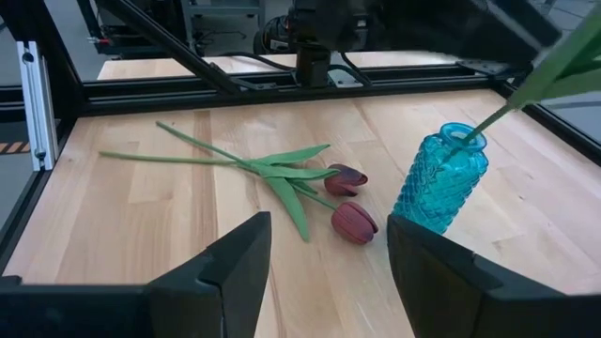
### How far ahead along the tool axis is the teal vase located at (441, 183) from the TCP?
13.3 cm

